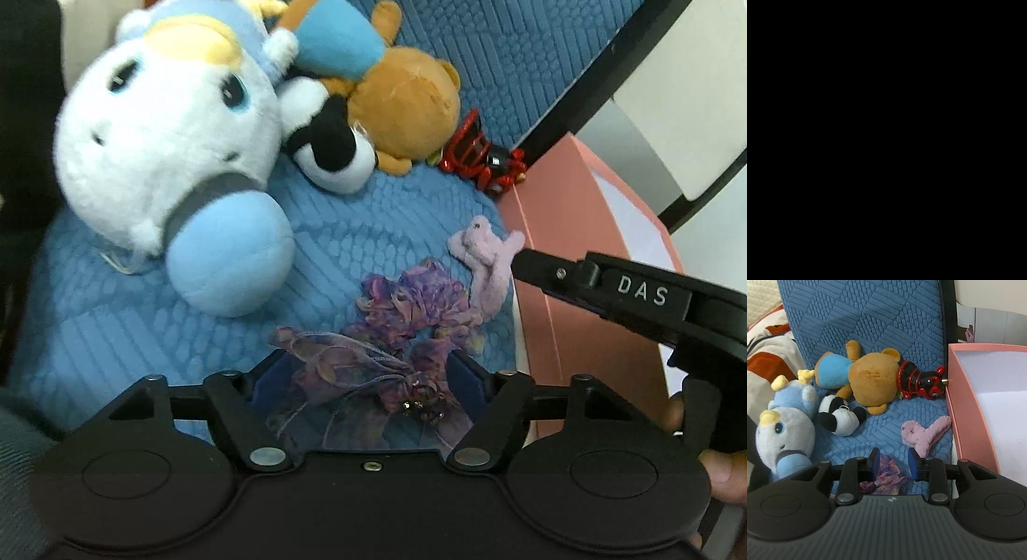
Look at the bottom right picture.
Has the blue quilted seat cushion at x=882, y=435 got more than 0.4 m of space between it and the camera?
1: No 2: Yes
1: No
dist the blue quilted seat cushion at x=882, y=435 to point x=790, y=303?
1: 1.318 m 2: 0.363 m 3: 2.511 m 4: 0.691 m
2: 0.363 m
Depth check: which is nearer the camera, the white-and-blue plush at x=785, y=432 or point x=867, y=347?
1: the white-and-blue plush at x=785, y=432 2: point x=867, y=347
1: the white-and-blue plush at x=785, y=432
